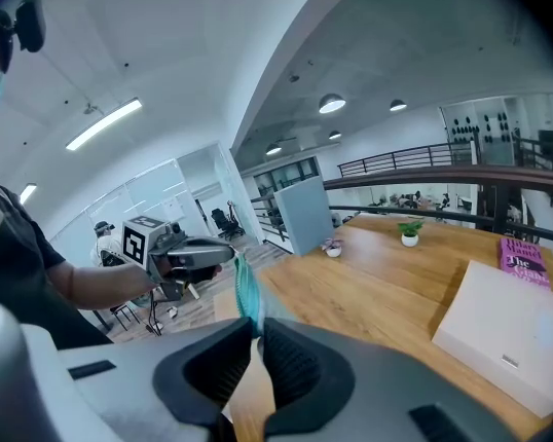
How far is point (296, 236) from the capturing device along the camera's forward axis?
2.287ft

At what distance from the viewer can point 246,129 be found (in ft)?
7.54

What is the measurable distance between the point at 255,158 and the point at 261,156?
0.25 metres

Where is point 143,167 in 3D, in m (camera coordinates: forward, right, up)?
(2.278, -2.448, 1.099)

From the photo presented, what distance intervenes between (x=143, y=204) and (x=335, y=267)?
326.9 centimetres

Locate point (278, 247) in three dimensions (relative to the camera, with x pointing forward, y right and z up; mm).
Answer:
(2856, 32, -488)

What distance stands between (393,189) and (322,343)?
705.0 cm

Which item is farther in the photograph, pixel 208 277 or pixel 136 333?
pixel 136 333

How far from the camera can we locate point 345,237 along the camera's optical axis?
0.74 metres

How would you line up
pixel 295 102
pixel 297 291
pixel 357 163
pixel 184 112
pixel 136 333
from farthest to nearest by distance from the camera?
pixel 357 163
pixel 295 102
pixel 184 112
pixel 136 333
pixel 297 291

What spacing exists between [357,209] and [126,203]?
11.678 ft

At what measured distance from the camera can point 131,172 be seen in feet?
7.13

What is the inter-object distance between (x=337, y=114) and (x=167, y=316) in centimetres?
783.5

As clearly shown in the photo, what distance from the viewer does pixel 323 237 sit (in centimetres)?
77.4

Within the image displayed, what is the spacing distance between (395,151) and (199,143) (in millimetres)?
6139

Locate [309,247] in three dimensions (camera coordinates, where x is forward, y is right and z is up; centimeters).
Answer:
(74.0, 16.3, -12.5)

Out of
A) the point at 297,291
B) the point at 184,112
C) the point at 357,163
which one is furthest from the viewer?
the point at 357,163

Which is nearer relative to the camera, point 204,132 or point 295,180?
point 204,132

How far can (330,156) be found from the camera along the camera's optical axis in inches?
275.81

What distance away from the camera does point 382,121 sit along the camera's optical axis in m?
4.63

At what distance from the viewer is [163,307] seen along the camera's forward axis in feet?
6.58

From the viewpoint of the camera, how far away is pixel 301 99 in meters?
3.93

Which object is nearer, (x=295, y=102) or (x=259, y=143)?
(x=295, y=102)
